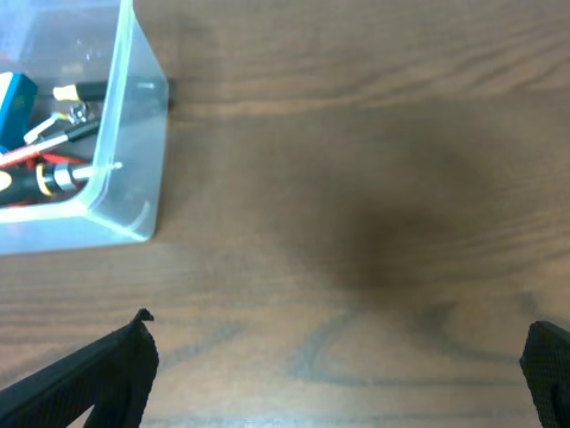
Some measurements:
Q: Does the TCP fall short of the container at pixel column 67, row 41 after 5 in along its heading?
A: yes
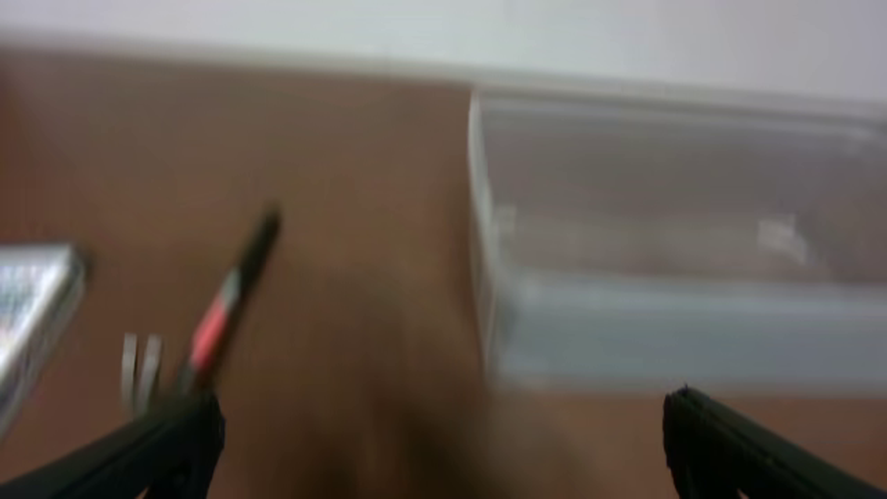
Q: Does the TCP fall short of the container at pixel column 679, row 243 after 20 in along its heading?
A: no
